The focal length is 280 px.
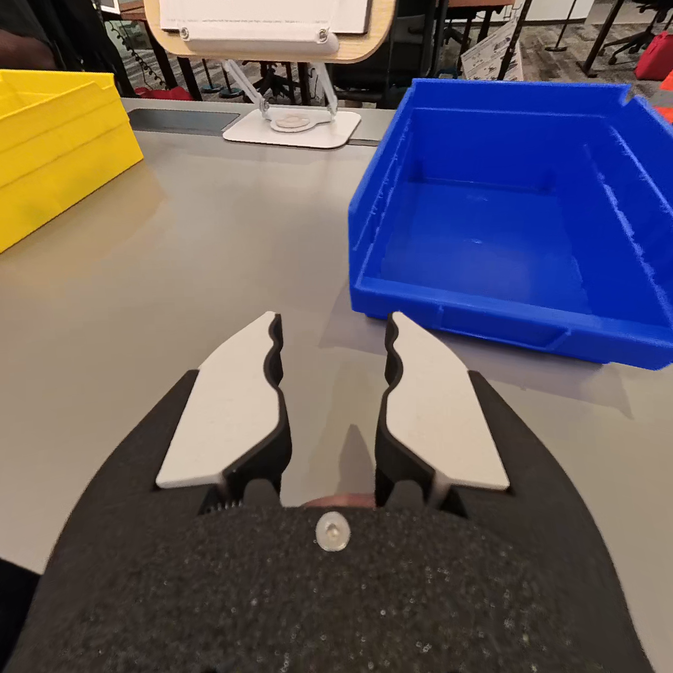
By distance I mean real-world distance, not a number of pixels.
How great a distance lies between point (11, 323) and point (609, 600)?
1.336 ft

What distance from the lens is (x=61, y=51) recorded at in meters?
1.019

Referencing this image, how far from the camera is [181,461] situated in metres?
0.064

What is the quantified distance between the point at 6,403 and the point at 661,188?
1.677 ft

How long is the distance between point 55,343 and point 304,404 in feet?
0.748

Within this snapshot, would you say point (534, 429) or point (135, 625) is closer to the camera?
point (135, 625)

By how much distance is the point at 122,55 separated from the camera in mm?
3138

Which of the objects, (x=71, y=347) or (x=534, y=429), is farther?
(x=71, y=347)

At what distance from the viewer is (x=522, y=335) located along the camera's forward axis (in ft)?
0.625

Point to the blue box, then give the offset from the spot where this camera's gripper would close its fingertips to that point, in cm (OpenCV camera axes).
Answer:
[473,309], offset (9.0, -0.8, 4.1)

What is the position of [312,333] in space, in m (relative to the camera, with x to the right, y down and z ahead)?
(-0.021, -0.002, 0.242)

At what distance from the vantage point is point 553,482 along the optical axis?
0.061 metres

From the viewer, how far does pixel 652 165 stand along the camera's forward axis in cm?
22.0

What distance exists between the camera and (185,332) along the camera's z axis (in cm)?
24.7

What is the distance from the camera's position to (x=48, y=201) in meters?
0.354

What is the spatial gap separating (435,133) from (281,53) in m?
0.227

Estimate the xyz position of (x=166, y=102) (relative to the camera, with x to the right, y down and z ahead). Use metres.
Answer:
(-0.386, -0.531, 0.641)

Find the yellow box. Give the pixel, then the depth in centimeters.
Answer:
[54, 153], 34.8 centimeters

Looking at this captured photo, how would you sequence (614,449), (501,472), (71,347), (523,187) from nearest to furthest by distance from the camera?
(501,472), (614,449), (71,347), (523,187)
